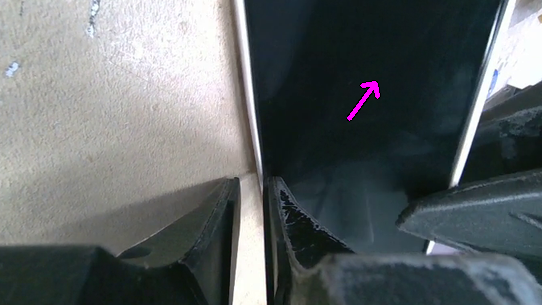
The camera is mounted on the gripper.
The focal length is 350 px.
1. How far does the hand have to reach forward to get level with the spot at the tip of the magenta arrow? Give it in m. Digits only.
0.018
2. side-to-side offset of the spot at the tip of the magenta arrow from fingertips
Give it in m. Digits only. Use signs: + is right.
0.047
